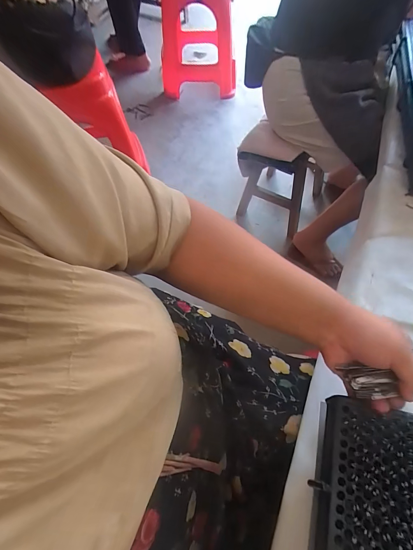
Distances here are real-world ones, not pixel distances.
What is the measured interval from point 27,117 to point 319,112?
83.0 cm

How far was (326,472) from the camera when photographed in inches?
10.82

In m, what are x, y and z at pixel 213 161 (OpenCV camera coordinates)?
(0.047, -0.559, 1.519)

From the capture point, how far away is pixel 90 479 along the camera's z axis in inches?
8.25

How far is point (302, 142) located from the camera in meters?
0.852

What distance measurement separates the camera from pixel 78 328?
0.200 metres

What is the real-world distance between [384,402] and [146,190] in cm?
32.2

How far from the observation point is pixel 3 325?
17.0 centimetres

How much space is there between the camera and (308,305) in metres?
0.295

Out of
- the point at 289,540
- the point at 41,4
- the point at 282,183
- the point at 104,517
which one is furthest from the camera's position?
the point at 282,183

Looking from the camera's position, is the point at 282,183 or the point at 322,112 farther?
the point at 282,183

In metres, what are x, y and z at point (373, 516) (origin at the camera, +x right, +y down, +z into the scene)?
(0.156, 0.225, 0.238)

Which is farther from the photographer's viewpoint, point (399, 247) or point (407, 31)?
point (407, 31)

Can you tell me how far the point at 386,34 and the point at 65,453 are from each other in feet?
3.635

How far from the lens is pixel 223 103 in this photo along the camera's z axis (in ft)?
5.212

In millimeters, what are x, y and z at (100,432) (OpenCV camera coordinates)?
(-73, 110, 198)

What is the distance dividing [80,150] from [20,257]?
88mm

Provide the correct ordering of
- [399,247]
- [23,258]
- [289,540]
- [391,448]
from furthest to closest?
1. [399,247]
2. [289,540]
3. [391,448]
4. [23,258]

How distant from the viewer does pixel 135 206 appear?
0.274 m

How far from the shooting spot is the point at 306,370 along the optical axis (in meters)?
0.444

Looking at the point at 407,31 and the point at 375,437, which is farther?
the point at 407,31

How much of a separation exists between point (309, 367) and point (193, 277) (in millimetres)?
257

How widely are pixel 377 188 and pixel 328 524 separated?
57.1 centimetres
